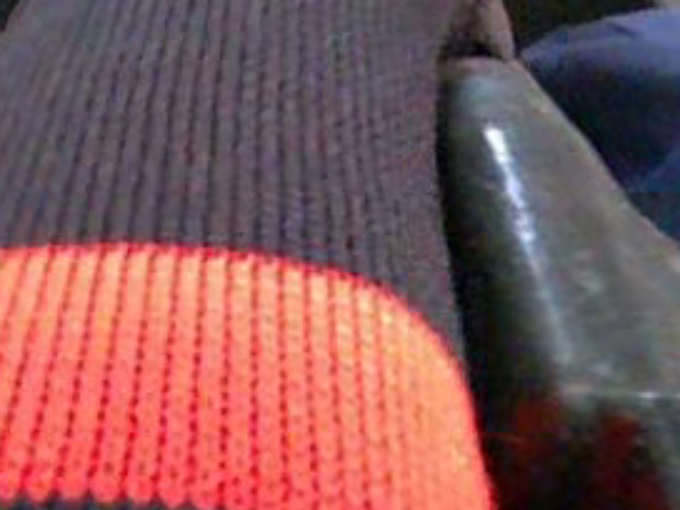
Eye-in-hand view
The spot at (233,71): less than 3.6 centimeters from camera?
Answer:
no
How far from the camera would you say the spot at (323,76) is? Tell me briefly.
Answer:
Roughly 6.6 centimeters from the viewpoint.
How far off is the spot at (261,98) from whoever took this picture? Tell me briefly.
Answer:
Looks like 6.3 centimeters.
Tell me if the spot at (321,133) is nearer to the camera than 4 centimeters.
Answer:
no
